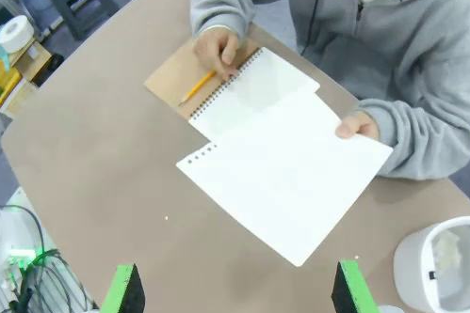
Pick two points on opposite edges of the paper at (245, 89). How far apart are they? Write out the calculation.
Actual size ≈ 21.1 cm
Opposite edges: (192, 116), (293, 66)
Size in pixels = √((293 - 192)² + (116 - 66)²) = 113 px
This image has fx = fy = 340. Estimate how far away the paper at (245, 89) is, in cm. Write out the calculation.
Depth = focal length × actual size / size in pixels = 340 × 21.1 / 113 = 63.5 cm
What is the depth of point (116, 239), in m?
0.571
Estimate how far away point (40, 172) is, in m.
0.617
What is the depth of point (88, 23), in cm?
175.5
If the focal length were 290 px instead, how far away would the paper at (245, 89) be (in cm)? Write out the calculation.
Depth = focal length × actual size / size in pixels = 290 × 21.1 / 113 = 54.2 cm
